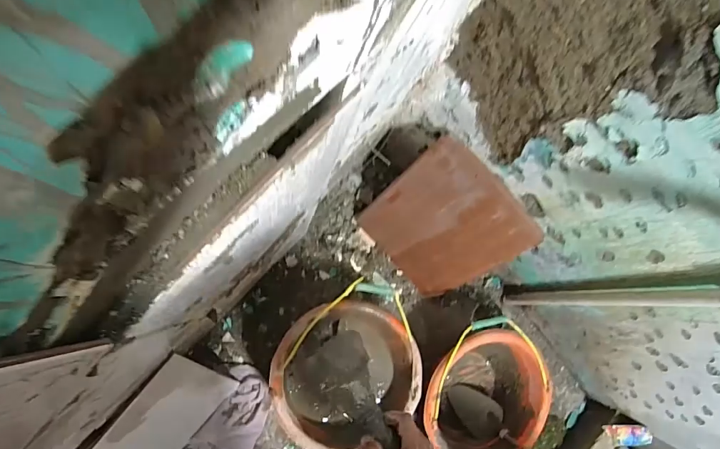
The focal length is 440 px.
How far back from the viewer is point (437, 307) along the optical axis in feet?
3.439

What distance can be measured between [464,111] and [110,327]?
23.76 inches

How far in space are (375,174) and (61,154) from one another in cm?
93.3

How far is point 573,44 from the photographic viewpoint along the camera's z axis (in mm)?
426

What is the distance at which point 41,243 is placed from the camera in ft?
0.402

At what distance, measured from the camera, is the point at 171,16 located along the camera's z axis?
0.101 metres

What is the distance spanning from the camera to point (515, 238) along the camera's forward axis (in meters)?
0.796

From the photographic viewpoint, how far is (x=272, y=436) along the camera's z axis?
0.894 m

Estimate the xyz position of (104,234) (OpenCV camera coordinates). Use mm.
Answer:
(-120, 2, 183)

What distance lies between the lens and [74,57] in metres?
0.080

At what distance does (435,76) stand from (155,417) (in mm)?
819

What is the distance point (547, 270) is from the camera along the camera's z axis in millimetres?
839

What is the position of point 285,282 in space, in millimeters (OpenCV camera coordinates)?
(-165, 129, 966)

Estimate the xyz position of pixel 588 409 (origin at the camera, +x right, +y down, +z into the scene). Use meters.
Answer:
(0.700, 0.485, 1.074)

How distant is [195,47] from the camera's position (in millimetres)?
134
